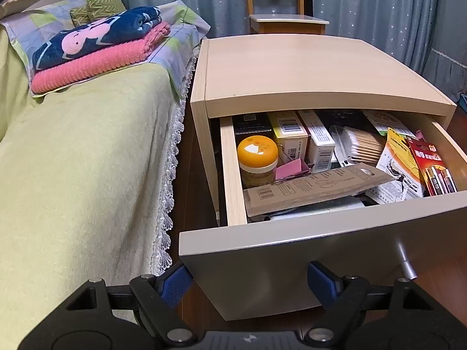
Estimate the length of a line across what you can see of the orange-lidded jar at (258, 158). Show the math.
Physical size: about 5.4 cm
Opposite edges: (254, 135), (263, 184)
Size in the image = sqrt((263 - 254)^2 + (184 - 135)^2) = 50 px
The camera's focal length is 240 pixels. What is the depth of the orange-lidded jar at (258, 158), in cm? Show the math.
Distance from the camera = focal length * physical size / size in the image = 240 * 5.4 / 50 = 25.9 cm
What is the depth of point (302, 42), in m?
0.378
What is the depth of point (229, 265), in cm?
12.5
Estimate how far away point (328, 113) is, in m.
0.330
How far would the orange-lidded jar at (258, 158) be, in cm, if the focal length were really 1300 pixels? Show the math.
Distance from the camera = focal length * physical size / size in the image = 1300 * 5.4 / 50 = 140.4 cm
